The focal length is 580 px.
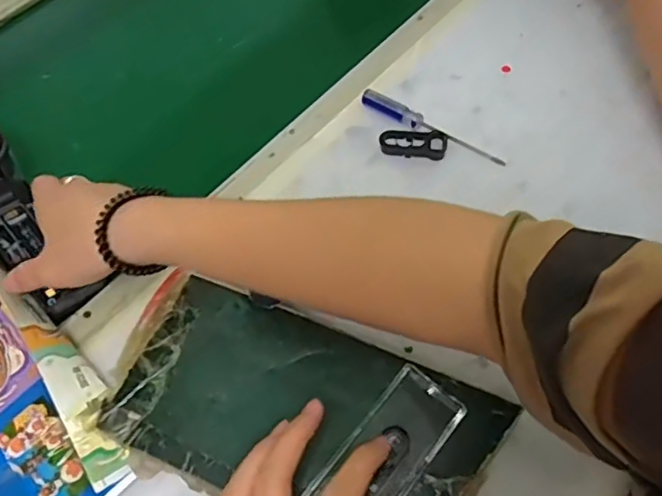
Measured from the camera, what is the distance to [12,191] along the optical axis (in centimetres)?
43.4

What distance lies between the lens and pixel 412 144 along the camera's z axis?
1.463 ft

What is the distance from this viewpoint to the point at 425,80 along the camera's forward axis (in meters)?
0.48

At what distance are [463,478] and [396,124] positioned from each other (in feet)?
0.86

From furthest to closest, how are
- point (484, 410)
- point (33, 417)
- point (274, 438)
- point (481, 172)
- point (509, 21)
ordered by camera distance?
point (509, 21) → point (481, 172) → point (33, 417) → point (484, 410) → point (274, 438)

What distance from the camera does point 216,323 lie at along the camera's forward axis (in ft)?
1.21

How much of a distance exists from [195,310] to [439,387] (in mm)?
159

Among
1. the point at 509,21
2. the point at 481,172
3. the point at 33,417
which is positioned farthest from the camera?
the point at 509,21

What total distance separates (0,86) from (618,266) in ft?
1.72

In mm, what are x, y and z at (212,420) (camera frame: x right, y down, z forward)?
(-68, 100, 342)

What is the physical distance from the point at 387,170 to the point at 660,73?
0.720 ft

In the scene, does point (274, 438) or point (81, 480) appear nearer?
point (274, 438)

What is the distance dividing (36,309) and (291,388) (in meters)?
0.18

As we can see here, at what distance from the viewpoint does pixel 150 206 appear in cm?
32.8

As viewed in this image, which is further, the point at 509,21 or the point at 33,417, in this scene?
the point at 509,21

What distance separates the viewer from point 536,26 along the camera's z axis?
1.675ft

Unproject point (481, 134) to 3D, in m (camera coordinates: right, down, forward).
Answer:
(0.116, -0.087, 0.442)

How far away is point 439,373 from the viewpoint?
0.35 m

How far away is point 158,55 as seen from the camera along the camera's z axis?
22.92 inches

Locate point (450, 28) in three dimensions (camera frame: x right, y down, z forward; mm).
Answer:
(109, -199, 521)

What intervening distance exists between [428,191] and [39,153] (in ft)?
1.05

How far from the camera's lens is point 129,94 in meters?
0.55

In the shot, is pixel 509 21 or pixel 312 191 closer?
pixel 312 191
